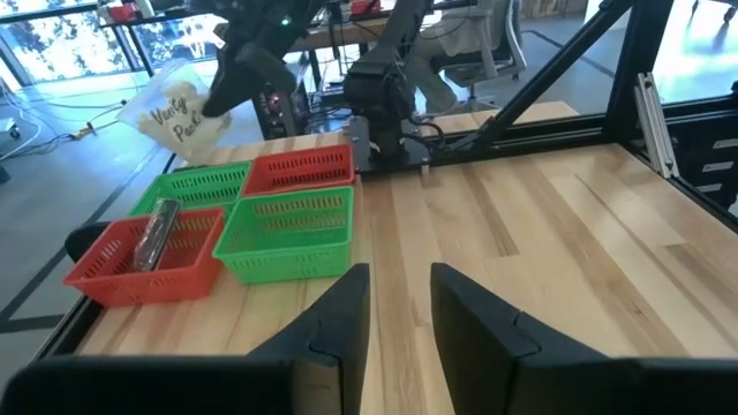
<question>Next, the distance between the dark grey oblong tube near <156, 232> and the spot at pixel <496, 156>. Use meters. Just the number.</question>
<answer>0.493</answer>
<question>I'm trying to figure out how much farther back the spot at pixel <496, 156> is than the dark grey oblong tube near <156, 232>. Any idea, in meters? Just the number.</question>
<answer>0.129</answer>
<question>which is nearer, the spot at pixel <20, 261> or the spot at pixel <268, 35></question>
<answer>spot at pixel <268, 35></answer>
<question>Guess how far the spot at pixel <29, 68> is from the lens. Use meters. Just the number.</question>
<answer>4.174</answer>
<question>Camera-to-spot at pixel <202, 319> range, in meters? Just the number.</question>
<answer>0.404</answer>
<question>What is the depth value of the spot at pixel <381, 73>, in meters? Just the number.</question>
<answer>0.503</answer>
